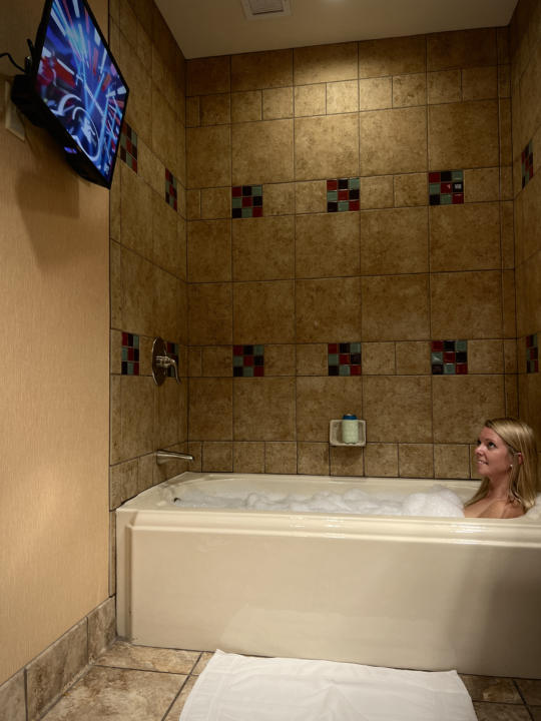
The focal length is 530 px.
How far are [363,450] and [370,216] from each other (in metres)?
1.29

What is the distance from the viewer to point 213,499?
2.73 meters

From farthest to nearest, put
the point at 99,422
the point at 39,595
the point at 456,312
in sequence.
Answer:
the point at 456,312, the point at 99,422, the point at 39,595

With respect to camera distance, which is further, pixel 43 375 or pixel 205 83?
pixel 205 83

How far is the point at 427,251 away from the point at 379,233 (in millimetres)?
279

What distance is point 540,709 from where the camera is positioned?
167 centimetres

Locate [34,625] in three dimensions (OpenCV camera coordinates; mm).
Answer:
(-726, 815, 1640)

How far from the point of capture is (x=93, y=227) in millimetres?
2025

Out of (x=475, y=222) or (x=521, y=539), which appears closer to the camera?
(x=521, y=539)

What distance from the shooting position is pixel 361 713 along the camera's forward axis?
1619mm

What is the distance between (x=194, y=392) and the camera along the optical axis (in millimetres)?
3125

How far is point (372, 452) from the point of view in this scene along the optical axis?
115 inches

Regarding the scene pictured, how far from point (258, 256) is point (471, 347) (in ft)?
4.19

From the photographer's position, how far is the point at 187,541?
2.06 m

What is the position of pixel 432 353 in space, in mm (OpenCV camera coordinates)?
(875, -35, 2883)

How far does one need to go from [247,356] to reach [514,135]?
73.2 inches

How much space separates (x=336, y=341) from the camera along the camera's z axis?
2.97 m

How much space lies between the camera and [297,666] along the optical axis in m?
1.90

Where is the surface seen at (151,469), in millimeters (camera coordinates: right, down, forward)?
(-560, 513, 2516)

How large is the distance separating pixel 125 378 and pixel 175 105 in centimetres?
168

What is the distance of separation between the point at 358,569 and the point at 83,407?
116 cm

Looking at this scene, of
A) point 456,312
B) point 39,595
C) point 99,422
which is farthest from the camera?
point 456,312

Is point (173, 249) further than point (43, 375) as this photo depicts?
Yes
